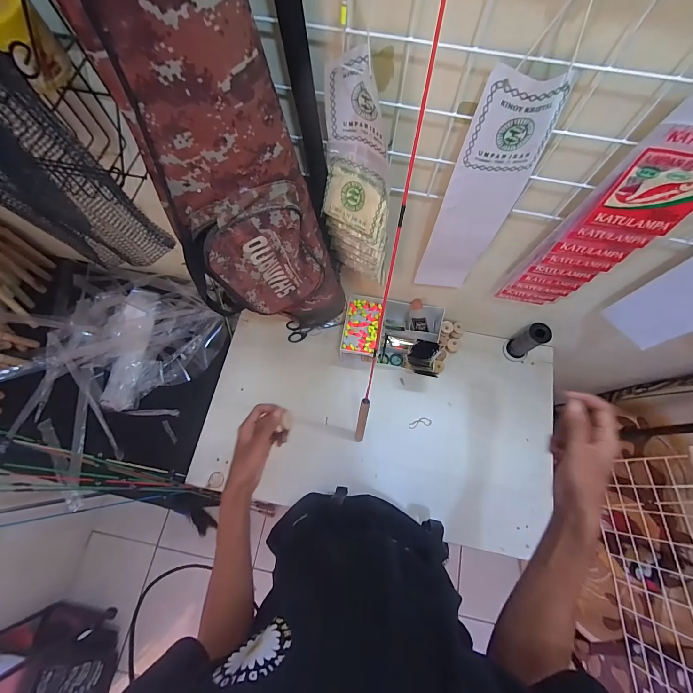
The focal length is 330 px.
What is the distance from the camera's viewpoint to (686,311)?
503 millimetres

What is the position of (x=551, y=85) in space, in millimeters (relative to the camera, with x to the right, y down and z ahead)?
(187, -238, 299)

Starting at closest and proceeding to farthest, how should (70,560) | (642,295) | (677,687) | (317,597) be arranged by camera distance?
(317,597) < (642,295) < (677,687) < (70,560)

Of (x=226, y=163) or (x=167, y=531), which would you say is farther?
(x=167, y=531)

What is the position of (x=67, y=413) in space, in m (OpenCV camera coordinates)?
(-0.653, 0.156, 0.769)

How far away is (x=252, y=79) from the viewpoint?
29.9 cm

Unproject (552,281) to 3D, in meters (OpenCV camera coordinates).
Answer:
(0.349, -0.110, 0.556)

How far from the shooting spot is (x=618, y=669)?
0.860 meters

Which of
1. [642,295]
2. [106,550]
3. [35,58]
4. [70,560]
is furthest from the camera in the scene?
[106,550]

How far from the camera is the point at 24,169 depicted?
1.474 ft

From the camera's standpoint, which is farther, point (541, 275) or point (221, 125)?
point (541, 275)

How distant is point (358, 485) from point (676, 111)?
744 millimetres

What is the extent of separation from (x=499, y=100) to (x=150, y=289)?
33.64 inches

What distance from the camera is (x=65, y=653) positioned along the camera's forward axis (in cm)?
104.8

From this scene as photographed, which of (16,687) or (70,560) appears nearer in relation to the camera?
(16,687)

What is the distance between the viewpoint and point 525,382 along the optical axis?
0.829 m

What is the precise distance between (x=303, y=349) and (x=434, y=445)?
0.391 m

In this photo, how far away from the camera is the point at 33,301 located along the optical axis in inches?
34.01

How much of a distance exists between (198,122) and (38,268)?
2.838 ft

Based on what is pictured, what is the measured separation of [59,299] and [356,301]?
769 mm

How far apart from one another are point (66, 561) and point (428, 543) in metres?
1.419

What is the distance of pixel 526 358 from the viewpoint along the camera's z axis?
0.838 metres

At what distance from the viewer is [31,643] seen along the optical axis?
0.995 m
